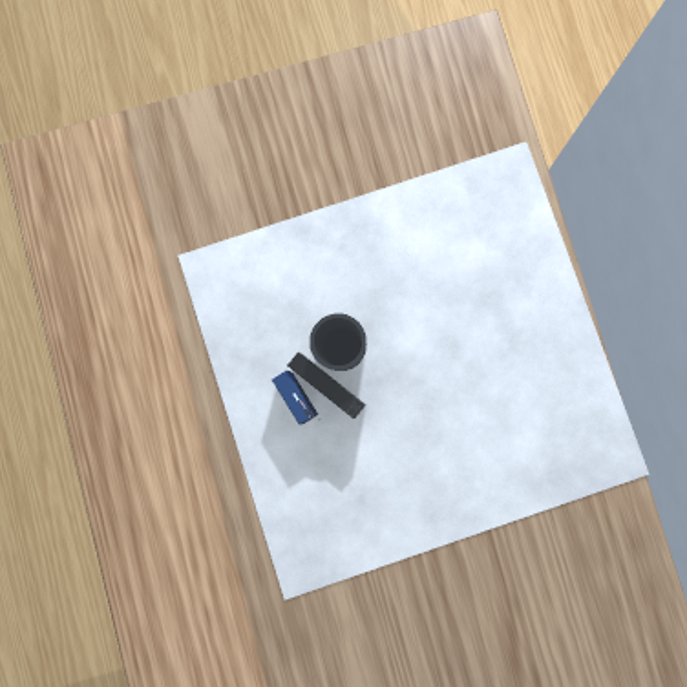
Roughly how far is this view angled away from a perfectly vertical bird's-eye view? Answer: 6°
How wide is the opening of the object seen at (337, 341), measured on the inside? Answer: 46 mm
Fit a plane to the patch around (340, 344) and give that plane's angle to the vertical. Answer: 90°
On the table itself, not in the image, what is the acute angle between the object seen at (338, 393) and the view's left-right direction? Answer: 39°
